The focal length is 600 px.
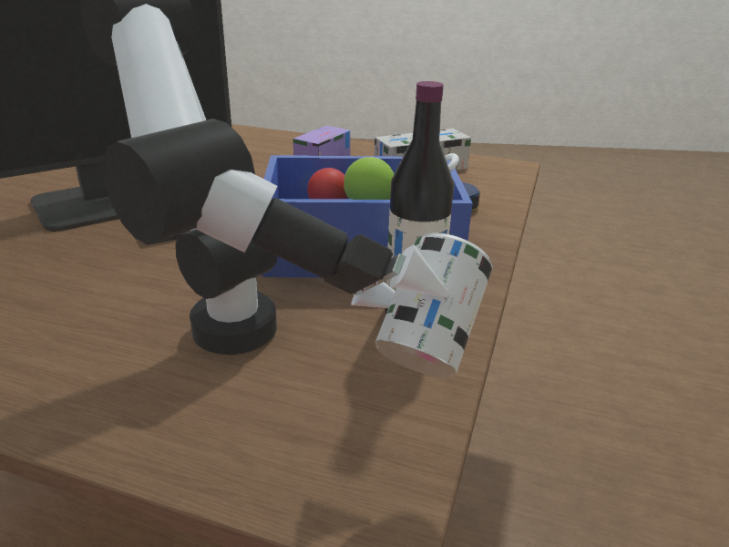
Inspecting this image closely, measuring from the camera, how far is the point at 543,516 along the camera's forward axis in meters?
1.38

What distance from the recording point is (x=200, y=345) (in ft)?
2.36

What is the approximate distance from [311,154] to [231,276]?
1.983ft

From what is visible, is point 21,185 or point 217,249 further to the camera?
point 21,185

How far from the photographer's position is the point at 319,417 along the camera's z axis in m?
0.63

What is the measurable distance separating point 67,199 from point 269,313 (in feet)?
1.92

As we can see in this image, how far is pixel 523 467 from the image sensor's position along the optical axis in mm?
1504

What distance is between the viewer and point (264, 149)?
4.603 feet

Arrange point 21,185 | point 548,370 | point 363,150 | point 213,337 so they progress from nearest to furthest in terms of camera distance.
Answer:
point 213,337 < point 21,185 < point 363,150 < point 548,370

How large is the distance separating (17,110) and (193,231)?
517 mm

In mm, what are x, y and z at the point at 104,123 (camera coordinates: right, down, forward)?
(-454, -262, 1040)

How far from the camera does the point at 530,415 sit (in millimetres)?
1670

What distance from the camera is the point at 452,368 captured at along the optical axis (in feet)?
1.61

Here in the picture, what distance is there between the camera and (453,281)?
1.632 ft

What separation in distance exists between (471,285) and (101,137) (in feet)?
2.67

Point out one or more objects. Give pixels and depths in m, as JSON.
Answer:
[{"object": "can", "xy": [435, 319], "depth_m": 0.487}]

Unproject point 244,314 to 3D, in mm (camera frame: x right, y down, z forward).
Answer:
(-145, 50, 719)

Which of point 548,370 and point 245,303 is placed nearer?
point 245,303
